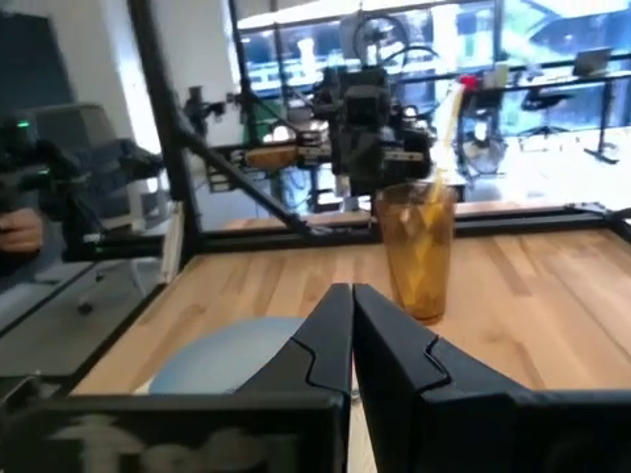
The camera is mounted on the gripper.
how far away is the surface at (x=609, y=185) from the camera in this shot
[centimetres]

336 centimetres

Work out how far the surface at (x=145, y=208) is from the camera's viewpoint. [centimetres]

231 centimetres

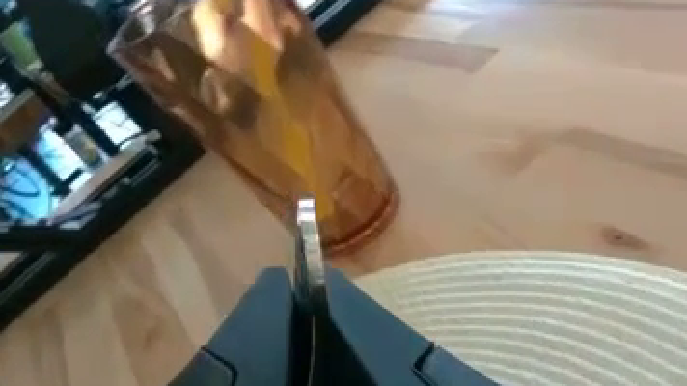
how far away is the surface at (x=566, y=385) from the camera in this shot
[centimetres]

23 centimetres

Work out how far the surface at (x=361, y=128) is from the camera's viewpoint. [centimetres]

34 centimetres

